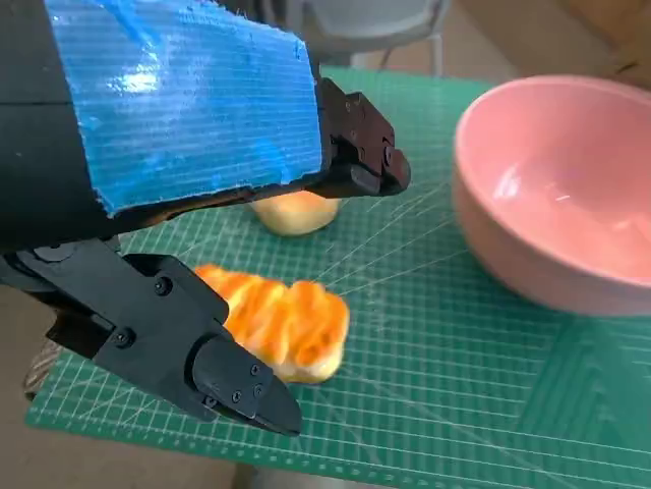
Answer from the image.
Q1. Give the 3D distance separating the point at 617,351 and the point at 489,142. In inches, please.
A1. 6.9

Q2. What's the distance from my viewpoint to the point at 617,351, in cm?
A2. 28.0

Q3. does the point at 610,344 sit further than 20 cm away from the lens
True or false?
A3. True

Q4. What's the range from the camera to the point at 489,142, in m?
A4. 0.301

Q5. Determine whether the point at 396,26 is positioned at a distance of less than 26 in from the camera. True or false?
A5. False

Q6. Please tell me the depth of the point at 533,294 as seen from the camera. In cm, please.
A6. 25.3

